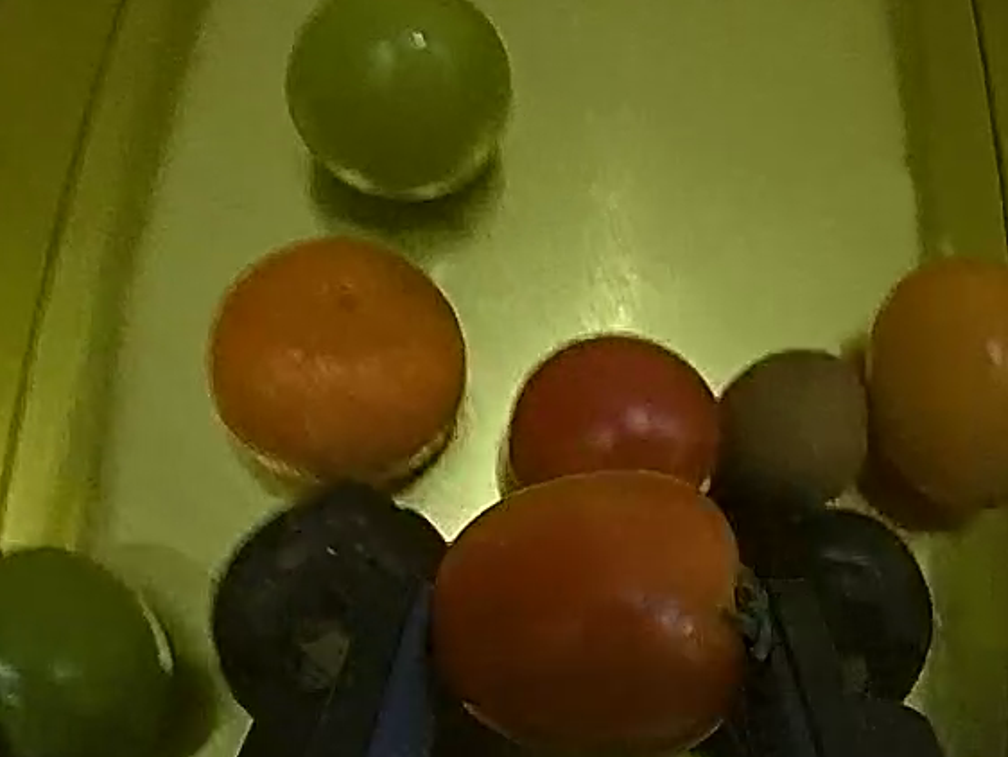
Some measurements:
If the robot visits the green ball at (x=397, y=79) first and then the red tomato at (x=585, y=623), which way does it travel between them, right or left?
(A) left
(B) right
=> B
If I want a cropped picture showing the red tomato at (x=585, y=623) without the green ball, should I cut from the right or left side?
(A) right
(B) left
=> B
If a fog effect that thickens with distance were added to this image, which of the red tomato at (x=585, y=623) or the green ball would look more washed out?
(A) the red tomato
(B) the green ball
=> B
